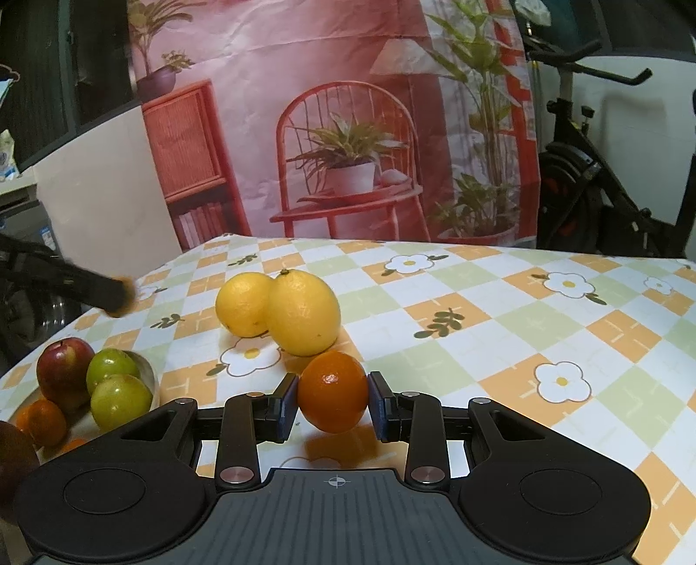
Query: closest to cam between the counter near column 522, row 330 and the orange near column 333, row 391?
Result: The orange
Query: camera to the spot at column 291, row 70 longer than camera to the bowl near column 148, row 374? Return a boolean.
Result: True
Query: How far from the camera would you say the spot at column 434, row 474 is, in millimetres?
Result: 58 mm
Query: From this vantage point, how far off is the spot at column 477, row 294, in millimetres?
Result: 270 mm
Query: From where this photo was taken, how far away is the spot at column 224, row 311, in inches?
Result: 10.1 in
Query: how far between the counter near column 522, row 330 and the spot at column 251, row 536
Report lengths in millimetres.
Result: 232 mm
